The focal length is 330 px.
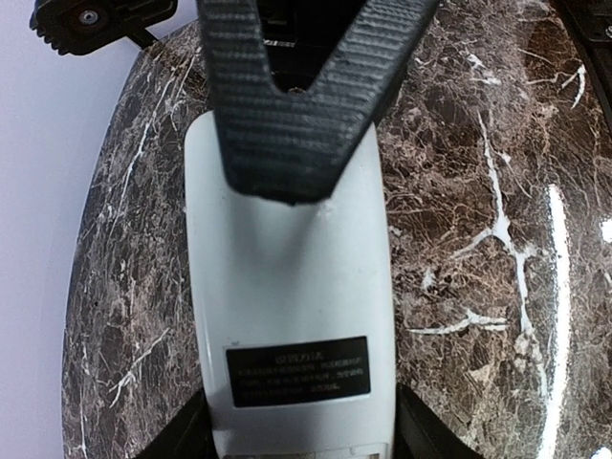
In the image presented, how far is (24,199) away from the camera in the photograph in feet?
1.35

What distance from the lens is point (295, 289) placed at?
8.1 centimetres

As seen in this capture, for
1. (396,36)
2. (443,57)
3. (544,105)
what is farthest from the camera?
(443,57)

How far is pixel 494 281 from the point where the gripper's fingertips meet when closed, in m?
0.17

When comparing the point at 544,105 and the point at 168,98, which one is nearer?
the point at 544,105

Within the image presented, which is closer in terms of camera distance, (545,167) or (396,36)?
(396,36)

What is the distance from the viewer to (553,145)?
198 millimetres

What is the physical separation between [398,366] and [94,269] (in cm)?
43.2

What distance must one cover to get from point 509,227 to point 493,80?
0.13 m

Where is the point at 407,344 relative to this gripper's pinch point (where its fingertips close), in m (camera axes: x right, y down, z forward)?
(0.076, 0.028, 0.125)

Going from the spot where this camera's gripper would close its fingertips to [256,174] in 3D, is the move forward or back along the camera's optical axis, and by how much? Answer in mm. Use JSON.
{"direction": "back", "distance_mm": 45}

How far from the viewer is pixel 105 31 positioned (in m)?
0.10

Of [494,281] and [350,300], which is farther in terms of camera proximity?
[494,281]

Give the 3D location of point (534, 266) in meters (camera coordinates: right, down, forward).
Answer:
(0.166, 0.025, 0.189)

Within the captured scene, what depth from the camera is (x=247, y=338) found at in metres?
0.08

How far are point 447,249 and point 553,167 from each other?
110 mm

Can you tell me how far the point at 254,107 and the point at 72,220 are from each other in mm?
602

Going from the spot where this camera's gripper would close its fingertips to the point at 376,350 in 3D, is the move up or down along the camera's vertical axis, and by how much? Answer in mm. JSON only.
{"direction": "up", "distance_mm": 23}

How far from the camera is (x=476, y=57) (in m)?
0.24

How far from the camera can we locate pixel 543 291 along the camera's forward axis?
0.18m

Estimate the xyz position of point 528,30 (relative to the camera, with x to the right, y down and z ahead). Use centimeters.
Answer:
(22.6, -19.7, 22.4)

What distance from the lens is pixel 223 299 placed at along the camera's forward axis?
80 millimetres

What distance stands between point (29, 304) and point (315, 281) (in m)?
0.57

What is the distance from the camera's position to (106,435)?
0.33 meters

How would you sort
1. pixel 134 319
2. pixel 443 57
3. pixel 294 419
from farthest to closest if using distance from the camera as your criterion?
pixel 134 319, pixel 443 57, pixel 294 419

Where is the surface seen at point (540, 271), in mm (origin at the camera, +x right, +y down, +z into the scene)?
(170, 28, 186)

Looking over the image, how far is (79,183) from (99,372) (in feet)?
1.13
